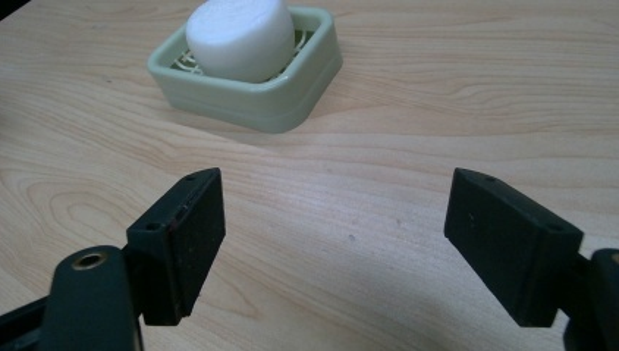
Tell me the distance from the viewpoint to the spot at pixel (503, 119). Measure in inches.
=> ~6.6 inches
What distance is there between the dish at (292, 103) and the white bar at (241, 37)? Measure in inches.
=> ~1.8 inches
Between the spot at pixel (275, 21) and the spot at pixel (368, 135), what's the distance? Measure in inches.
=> ~3.4 inches
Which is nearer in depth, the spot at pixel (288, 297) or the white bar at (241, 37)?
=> the spot at pixel (288, 297)
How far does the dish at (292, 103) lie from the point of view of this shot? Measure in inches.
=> ~7.3 inches
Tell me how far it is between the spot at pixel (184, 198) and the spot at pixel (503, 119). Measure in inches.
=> ~6.4 inches
